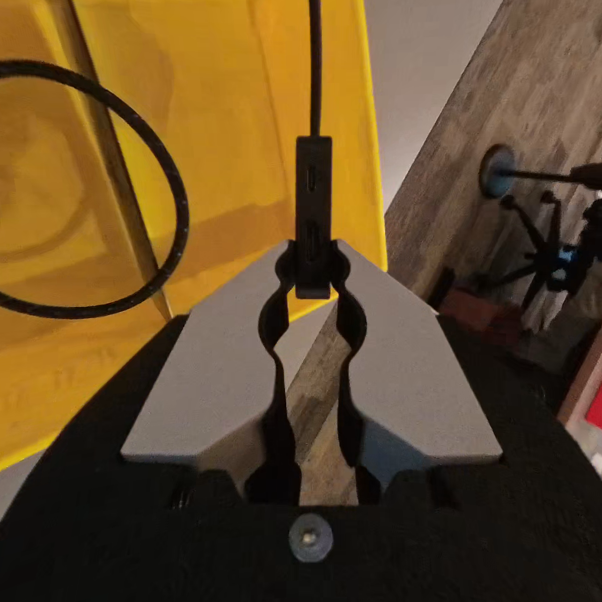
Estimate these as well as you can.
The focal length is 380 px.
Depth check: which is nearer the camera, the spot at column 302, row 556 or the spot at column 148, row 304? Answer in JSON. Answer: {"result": "spot at column 302, row 556"}
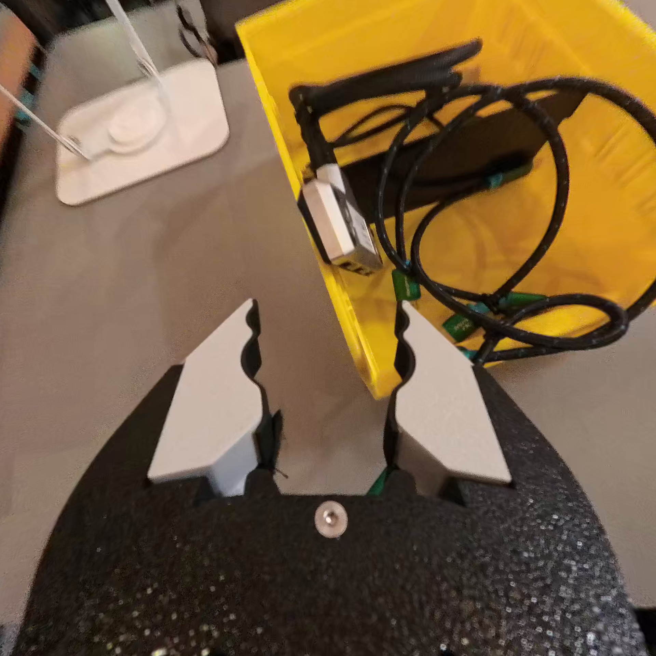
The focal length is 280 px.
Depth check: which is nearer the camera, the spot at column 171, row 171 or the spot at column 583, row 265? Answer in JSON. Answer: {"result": "spot at column 583, row 265"}
